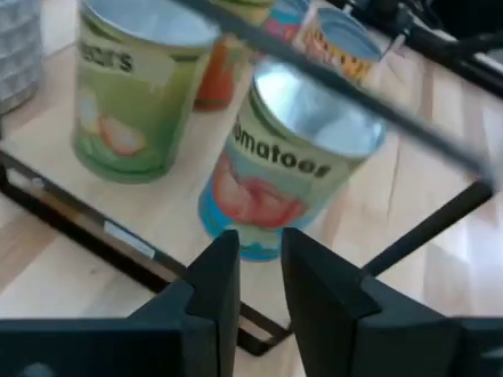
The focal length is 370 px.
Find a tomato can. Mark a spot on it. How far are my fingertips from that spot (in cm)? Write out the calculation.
Where the fingertips would meet: pixel (260, 245), depth ≈ 11.0 cm
Tomato can: pixel (297, 155), depth ≈ 15.9 cm
Forward = object depth - fingertip depth = 15.9 - 11.0 = 4.9 cm
Right of the fingertips ≈ 2.0 cm
Down from the fingertips ≈ -3.0 cm
Distance = √(forward² + right² + down²) = √(4.9² + 2.0² + (-3.0)²) = 6.1 cm
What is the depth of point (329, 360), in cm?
6.9
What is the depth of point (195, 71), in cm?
18.2
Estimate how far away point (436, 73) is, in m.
0.629
